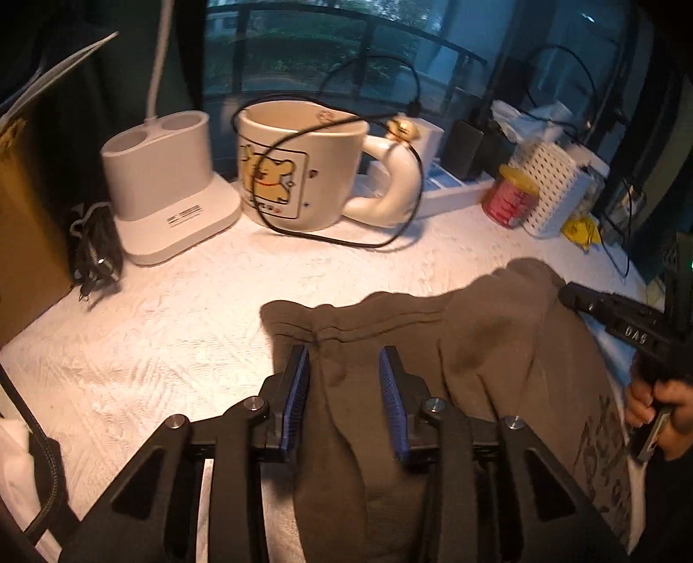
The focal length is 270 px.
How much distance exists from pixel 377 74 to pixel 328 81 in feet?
0.180

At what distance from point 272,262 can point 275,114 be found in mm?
123

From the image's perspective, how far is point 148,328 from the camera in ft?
0.397

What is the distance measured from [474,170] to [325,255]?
21.0 cm

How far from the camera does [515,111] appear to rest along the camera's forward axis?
0.208 m

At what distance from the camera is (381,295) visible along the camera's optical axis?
0.159 m

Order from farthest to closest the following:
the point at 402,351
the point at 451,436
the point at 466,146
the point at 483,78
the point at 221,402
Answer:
the point at 483,78 → the point at 466,146 → the point at 402,351 → the point at 221,402 → the point at 451,436

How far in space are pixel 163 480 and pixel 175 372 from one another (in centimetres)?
8.1

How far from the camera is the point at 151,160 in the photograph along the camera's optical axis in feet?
0.440

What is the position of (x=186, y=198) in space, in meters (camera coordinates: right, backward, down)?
(-0.126, -0.178, -0.071)

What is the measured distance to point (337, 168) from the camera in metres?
0.168

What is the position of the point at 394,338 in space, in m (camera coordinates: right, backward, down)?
(0.027, -0.138, 0.028)

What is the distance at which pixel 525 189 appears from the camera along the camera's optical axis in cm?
23.7

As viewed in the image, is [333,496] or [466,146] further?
[466,146]

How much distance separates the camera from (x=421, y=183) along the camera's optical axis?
0.593 ft

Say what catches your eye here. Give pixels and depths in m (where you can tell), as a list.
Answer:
- black cable [346,243]
- white textured cloth [173,329]: 0.126 m

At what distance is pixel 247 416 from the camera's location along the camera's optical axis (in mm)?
72

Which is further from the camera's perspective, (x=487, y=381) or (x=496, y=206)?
(x=496, y=206)
